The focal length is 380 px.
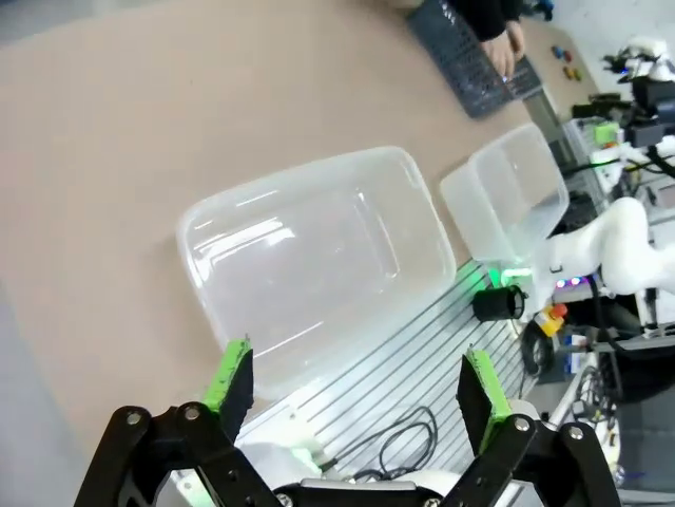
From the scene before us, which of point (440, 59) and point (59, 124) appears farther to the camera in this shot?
point (440, 59)

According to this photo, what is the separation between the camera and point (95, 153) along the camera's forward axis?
394 mm

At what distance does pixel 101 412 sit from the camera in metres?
0.350

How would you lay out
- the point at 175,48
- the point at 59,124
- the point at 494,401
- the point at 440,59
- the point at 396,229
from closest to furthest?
the point at 494,401 < the point at 59,124 < the point at 175,48 < the point at 396,229 < the point at 440,59

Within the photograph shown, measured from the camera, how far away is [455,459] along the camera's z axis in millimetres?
761

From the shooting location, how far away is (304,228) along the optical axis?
522 millimetres

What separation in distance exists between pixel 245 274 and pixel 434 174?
396 millimetres

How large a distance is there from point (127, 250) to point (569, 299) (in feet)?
3.388

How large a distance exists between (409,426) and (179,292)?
1.748 feet

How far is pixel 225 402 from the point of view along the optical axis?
0.344 ft

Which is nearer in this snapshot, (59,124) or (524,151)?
(59,124)

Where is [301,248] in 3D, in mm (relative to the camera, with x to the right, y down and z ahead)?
(-49, -14, 514)

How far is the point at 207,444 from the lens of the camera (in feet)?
0.277

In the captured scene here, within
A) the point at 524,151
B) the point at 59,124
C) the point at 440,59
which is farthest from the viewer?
the point at 524,151

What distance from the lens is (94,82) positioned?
400 millimetres

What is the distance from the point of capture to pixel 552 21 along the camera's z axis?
2159mm

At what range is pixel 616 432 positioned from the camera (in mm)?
976

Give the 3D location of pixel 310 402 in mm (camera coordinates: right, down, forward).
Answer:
(-46, 243, 616)

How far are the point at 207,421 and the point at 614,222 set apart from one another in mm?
912

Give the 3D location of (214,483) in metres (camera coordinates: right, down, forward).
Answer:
(-0.027, 0.049, 0.072)

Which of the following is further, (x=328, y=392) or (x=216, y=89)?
(x=328, y=392)

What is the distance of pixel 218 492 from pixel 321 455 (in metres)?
0.600

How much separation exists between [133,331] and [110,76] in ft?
1.108
